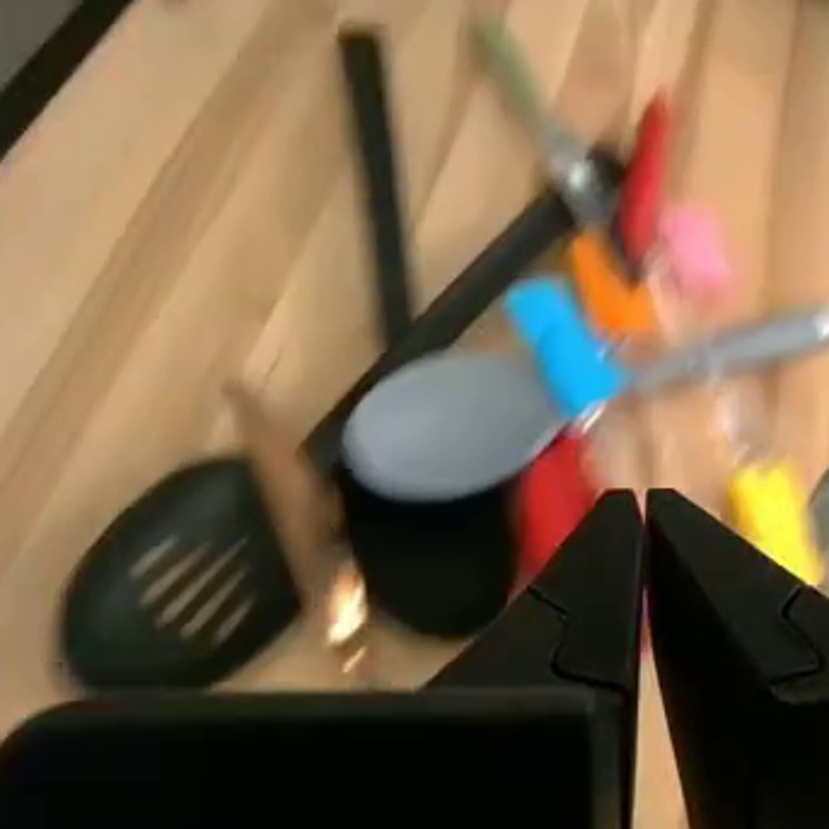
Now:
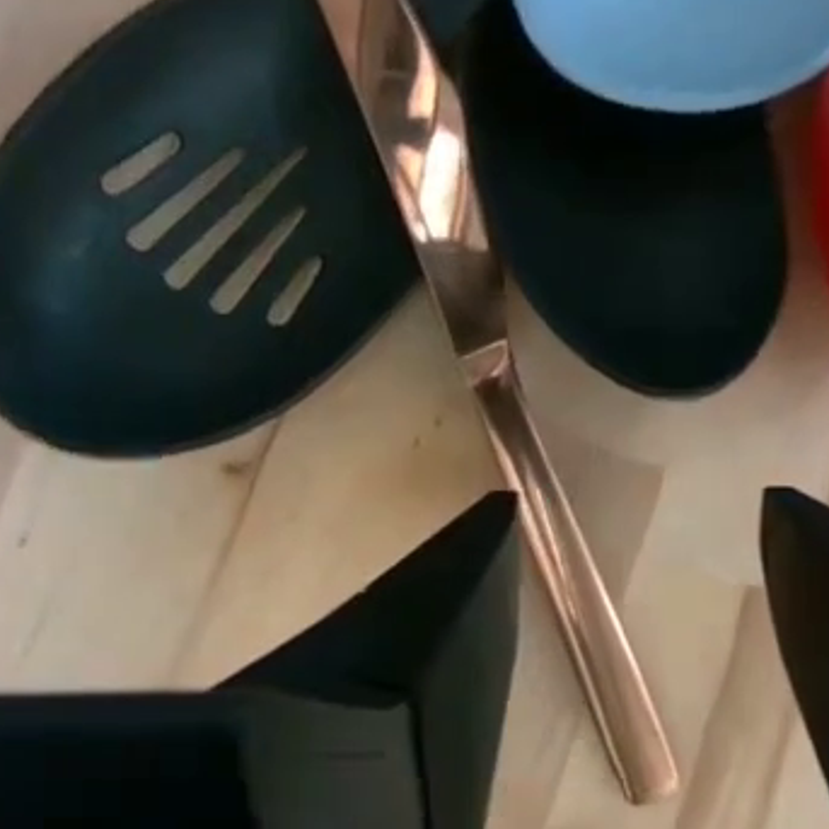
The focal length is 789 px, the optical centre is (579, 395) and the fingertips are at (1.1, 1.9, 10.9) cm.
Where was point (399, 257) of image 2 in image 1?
[288, 591]
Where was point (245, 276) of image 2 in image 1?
[203, 615]
